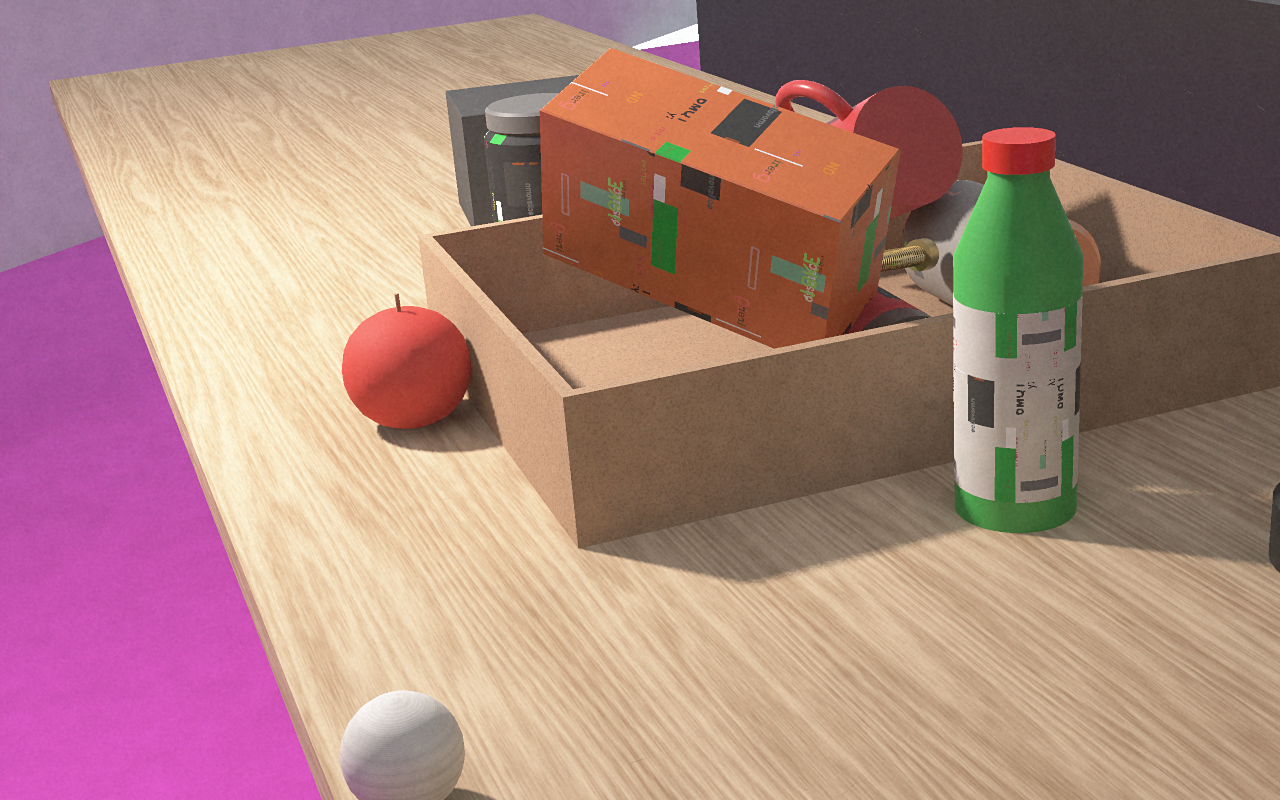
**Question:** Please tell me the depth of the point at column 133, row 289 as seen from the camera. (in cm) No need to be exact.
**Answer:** 118 centimetres.

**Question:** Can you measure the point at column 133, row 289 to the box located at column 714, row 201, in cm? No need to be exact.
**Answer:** 57 centimetres.

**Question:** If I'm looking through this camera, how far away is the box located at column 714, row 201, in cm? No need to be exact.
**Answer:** 78 centimetres.

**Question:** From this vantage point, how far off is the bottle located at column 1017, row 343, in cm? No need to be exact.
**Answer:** 69 centimetres.

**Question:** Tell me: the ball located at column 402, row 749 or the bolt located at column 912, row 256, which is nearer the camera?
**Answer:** The ball.

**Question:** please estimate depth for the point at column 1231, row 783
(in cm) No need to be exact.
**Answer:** 54 centimetres.

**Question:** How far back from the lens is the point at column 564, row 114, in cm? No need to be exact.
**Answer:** 80 centimetres.

